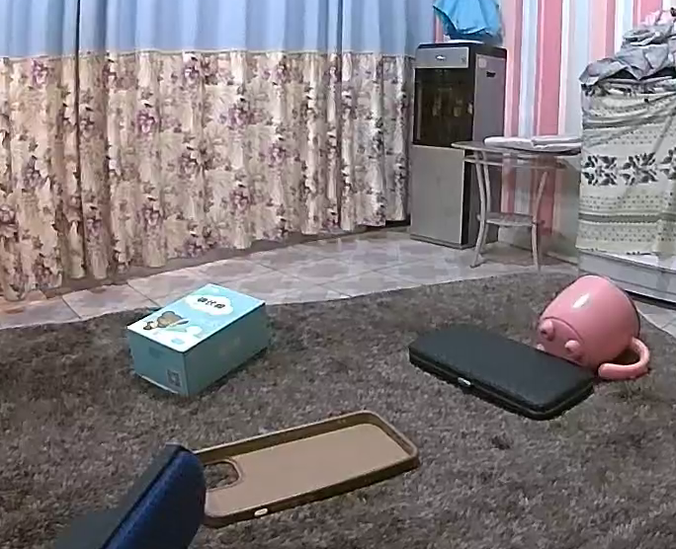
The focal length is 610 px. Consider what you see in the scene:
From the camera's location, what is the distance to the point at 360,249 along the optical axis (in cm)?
296.1

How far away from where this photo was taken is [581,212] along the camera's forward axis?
2270mm

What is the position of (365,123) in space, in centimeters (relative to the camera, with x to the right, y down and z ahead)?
(12.7, -77.5, 308.9)

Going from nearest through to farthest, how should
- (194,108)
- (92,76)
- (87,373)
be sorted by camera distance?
(87,373) < (92,76) < (194,108)

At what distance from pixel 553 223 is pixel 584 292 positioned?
2415 millimetres

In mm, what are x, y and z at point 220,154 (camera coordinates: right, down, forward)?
(-542, -539, 2715)

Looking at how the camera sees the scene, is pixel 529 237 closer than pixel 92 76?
No

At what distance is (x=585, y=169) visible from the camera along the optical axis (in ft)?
7.31

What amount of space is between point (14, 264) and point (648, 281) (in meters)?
2.47

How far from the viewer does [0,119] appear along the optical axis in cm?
204.2

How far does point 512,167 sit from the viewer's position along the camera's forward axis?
2.85m

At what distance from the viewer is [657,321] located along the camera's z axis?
6.335ft

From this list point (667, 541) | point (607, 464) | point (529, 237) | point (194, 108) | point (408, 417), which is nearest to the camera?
point (667, 541)

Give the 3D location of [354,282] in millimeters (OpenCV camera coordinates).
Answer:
(66, 33, 2475)

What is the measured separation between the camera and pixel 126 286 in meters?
2.47

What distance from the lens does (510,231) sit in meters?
2.95

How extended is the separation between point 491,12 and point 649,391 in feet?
9.32

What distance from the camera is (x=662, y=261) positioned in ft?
6.61

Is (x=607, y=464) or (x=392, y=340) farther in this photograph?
(x=392, y=340)

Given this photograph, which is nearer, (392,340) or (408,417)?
(408,417)

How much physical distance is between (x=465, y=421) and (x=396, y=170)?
291.9cm

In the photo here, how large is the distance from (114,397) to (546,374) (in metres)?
0.35

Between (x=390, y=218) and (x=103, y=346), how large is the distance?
2.84m
